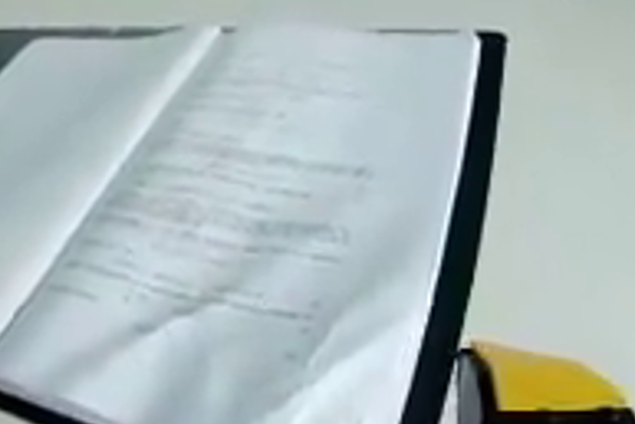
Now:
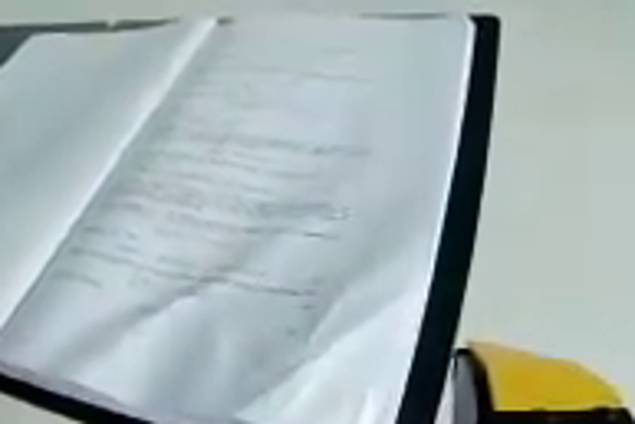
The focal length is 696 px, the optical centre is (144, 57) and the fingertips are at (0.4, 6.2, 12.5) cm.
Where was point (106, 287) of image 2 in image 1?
[102, 303]
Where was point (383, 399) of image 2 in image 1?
out of view
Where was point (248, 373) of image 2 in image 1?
[244, 396]
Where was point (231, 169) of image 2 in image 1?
[232, 185]
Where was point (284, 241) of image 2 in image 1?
[283, 262]
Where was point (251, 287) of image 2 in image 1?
[249, 308]
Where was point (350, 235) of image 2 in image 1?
[350, 257]
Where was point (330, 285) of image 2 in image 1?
[329, 308]
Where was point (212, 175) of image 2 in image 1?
[212, 191]
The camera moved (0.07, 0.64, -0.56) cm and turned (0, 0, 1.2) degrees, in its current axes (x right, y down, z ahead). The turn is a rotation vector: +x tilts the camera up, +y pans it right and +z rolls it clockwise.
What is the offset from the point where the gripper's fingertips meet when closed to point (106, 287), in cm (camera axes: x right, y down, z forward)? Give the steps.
Match in image 1: (102, 303)
Lens distortion: too large to triangulate
Depth by eye ≈ 31.3 cm
Right of the camera ≈ -1.8 cm
Down from the camera ≈ 10.8 cm
From the fingertips = (right, down, depth) - fingertips = (-1.8, 10.8, 31.3) - (0.4, 6.2, 12.5) = (-2.2, 4.6, 18.8) cm
Between the fingers? no
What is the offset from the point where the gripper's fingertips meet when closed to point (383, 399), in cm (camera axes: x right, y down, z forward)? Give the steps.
Match in image 1: out of view, so can't triangulate
Depth by eye ≈ 22.3 cm
Right of the camera ≈ 8.8 cm
Down from the camera ≈ 12.6 cm
From the fingertips = (right, down, depth) - fingertips = (8.8, 12.6, 22.3) - (0.4, 6.2, 12.5) = (8.4, 6.4, 9.8) cm
Between the fingers? no
